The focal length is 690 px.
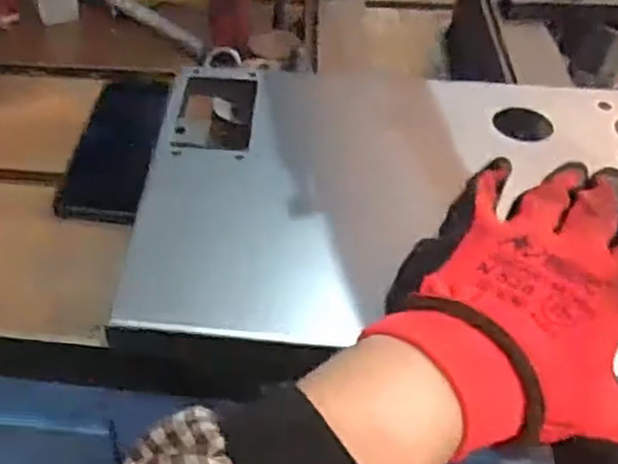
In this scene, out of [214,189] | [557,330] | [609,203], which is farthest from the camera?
[214,189]

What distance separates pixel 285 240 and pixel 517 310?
15.1cm

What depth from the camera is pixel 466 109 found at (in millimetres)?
426

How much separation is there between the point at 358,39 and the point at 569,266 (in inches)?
13.00

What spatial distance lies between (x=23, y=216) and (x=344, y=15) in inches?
12.08

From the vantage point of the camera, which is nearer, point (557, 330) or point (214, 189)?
point (557, 330)

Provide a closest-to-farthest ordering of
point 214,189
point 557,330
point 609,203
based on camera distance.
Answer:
point 557,330 → point 609,203 → point 214,189

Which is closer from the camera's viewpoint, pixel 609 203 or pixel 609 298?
pixel 609 298

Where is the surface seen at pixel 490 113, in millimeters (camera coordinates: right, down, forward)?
(100, -70, 426)

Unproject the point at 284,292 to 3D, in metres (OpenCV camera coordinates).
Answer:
(-0.017, 0.033, 0.391)

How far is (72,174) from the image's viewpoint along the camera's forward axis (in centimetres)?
52.6

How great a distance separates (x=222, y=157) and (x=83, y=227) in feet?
0.570

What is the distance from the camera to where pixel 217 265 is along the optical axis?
0.380 metres

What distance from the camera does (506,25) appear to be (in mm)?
586

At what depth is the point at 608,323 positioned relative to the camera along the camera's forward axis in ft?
0.949

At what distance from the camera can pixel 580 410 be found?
27.3 centimetres

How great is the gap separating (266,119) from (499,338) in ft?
0.641

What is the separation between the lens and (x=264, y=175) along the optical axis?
39.2 cm

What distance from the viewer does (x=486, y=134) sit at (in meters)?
0.413

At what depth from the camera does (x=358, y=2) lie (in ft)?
1.966

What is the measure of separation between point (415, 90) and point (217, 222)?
145 mm

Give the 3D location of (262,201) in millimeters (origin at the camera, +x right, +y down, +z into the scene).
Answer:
(-29, -18, 392)

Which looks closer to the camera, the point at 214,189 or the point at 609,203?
the point at 609,203
